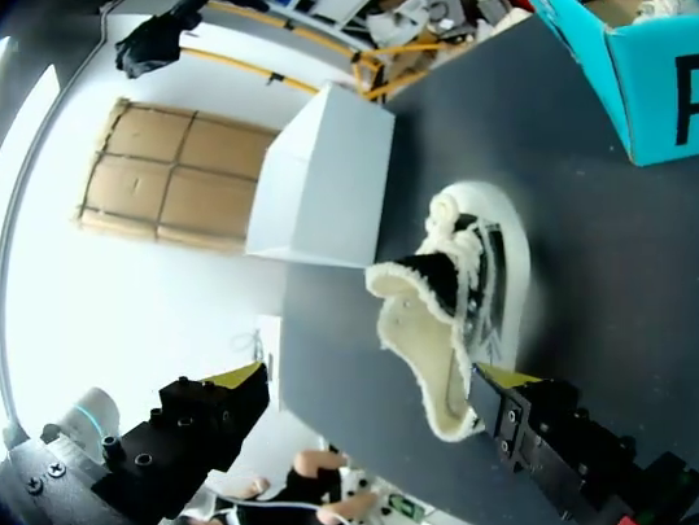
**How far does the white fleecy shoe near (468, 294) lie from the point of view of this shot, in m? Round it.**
approximately 0.19 m

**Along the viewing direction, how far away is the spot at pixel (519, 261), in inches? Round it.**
approximately 8 in

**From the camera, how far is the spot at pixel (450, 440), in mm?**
approximately 207 mm

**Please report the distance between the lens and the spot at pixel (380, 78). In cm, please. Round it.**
approximately 188 cm

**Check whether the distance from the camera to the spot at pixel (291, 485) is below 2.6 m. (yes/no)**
yes

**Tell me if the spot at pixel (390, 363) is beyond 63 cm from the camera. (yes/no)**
no

